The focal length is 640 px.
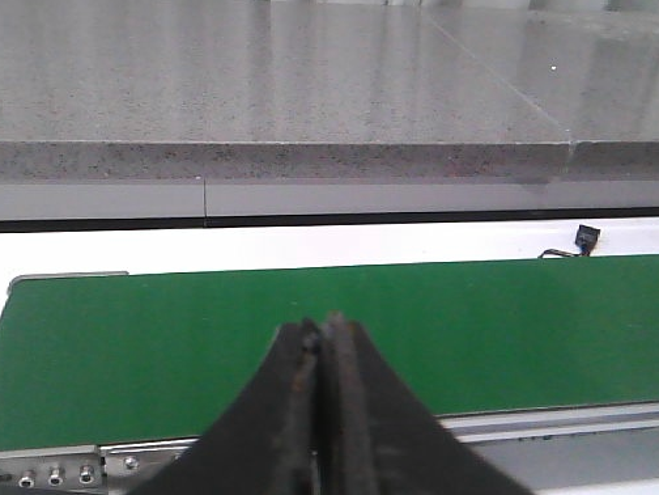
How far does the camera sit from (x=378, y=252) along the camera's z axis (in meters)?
0.637

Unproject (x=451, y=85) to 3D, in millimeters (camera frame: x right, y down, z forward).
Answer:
(153, -202, 798)

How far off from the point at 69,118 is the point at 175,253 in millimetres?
172

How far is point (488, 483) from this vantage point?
0.068 metres

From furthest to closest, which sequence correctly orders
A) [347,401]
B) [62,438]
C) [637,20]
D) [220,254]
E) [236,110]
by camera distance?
[637,20]
[236,110]
[220,254]
[62,438]
[347,401]

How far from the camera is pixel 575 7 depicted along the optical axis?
1.277 meters

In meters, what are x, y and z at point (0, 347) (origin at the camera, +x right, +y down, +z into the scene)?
(-0.199, 0.060, 0.392)

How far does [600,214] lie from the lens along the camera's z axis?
73.6cm

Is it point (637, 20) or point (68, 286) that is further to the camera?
point (637, 20)

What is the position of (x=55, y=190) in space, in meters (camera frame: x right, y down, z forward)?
(-0.264, -0.055, 0.614)

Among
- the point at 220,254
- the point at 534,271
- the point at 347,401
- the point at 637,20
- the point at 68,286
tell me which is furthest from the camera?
the point at 637,20

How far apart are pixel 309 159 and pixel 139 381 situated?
314mm

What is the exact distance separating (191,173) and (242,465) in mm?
569

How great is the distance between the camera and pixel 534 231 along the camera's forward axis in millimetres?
692

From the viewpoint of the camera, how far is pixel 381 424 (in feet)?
0.269

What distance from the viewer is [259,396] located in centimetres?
8.9

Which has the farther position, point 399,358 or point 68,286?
point 68,286

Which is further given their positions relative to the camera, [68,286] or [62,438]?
[68,286]

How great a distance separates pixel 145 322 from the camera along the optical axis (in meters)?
0.421

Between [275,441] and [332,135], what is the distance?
1.899ft

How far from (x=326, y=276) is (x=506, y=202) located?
0.312m

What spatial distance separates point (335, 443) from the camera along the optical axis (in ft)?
0.305

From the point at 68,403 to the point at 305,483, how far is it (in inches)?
12.77
